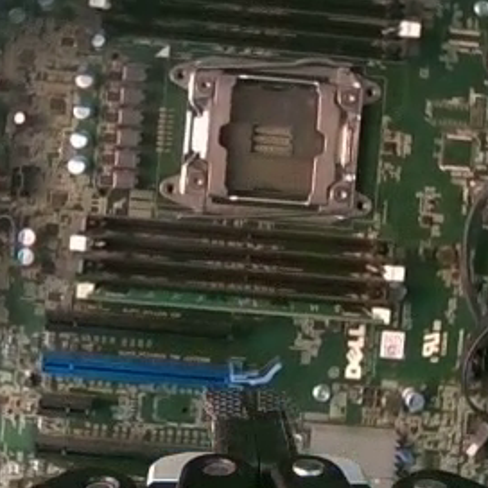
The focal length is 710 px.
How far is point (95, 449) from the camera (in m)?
0.339
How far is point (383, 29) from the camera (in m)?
0.348
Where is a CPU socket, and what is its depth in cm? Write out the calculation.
Position in the image: (271, 128)
Edge pixels: (185, 135), (357, 139)
Size in the image = sqrt((357 - 185)^2 + (139 - 135)^2) = 172 px
Real size ≈ 8.4 cm
Depth = focal length * real size / size in the image = 710 * 8.4 / 172 = 34.7 cm
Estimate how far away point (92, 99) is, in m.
0.349
